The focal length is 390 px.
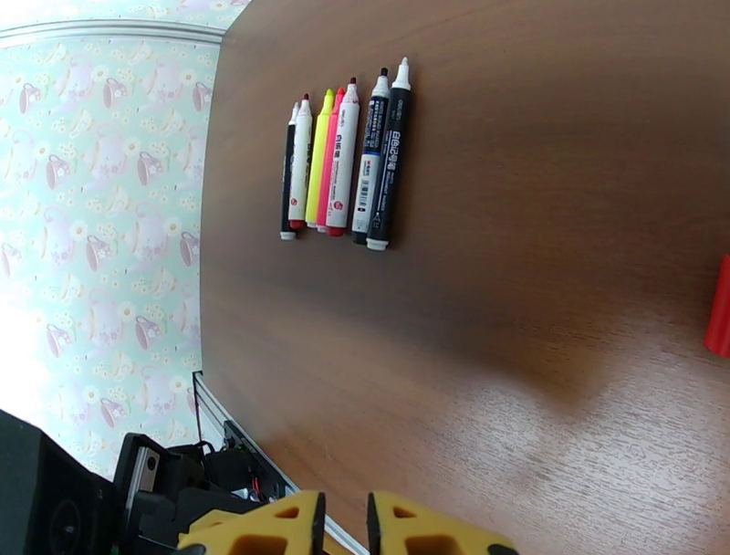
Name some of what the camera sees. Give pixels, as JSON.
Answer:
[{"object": "red cap", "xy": [721, 319]}]

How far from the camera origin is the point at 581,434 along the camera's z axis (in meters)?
0.16

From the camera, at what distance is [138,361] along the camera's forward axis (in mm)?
664

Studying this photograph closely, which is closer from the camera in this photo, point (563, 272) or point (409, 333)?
point (563, 272)

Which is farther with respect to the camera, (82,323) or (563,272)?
(82,323)

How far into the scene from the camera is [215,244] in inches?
22.51

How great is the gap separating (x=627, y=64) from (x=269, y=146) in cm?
37.5

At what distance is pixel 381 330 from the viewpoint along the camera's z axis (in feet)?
0.90

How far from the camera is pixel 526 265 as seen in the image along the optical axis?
181mm

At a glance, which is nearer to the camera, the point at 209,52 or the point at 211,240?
the point at 211,240

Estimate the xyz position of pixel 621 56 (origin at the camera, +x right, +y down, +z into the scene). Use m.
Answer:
(0.128, -0.120, 0.115)

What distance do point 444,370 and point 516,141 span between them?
5.52 inches

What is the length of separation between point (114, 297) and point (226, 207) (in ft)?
1.02

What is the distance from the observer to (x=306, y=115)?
1.047ft

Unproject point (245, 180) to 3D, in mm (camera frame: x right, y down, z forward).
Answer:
(-141, -159, 460)

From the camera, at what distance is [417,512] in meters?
0.08

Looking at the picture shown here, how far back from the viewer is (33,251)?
0.50 m

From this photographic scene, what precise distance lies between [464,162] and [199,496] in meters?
0.21
